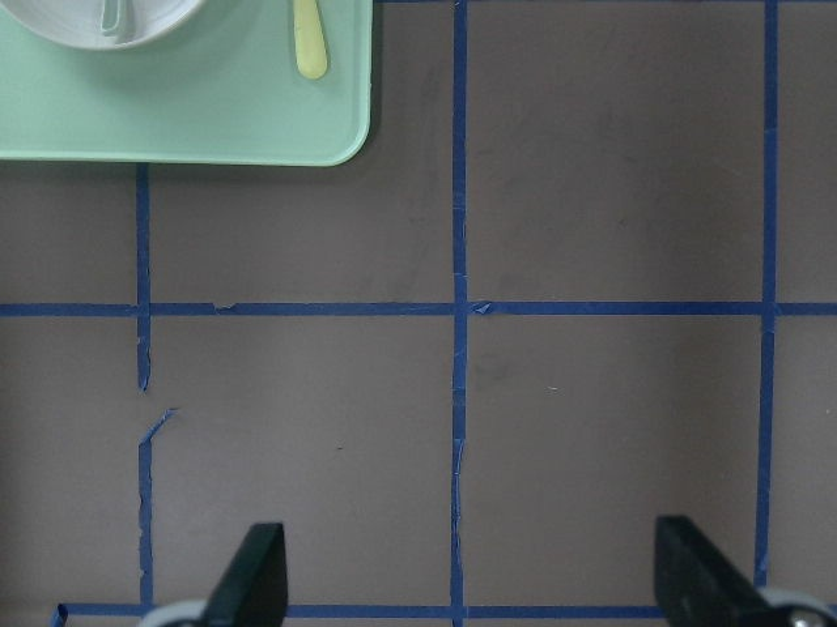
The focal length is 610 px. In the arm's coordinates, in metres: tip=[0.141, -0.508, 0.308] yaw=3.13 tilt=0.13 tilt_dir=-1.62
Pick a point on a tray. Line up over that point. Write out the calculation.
Tray: pixel (213, 92)
Going straight down, the gripper lands at: (439, 402)
Gap right in the picture ≈ -0.166 m
Gap up in the picture ≈ 0.241 m
Picture right, in the arm's axes = (cos(yaw), sin(yaw)) = (cos(3.13), sin(3.13)) = (-1.000, 0.012)
Picture up, in the arm's axes = (-sin(yaw), cos(yaw)) = (-0.012, -1.000)
Move = gap right × picture right + gap up × picture up = -0.166 × (-1.000, 0.012) + 0.241 × (-0.012, -1.000) = (0.163, -0.243) m
Goal = tip + move = (0.141, -0.508) + (0.163, -0.243) = (0.304, -0.751) m
Length of the move = √(0.163² + (-0.243)²) = 0.293 m
Lined up to begin with (within 0.02 m)? 0.293 ≥ 0.02, so no
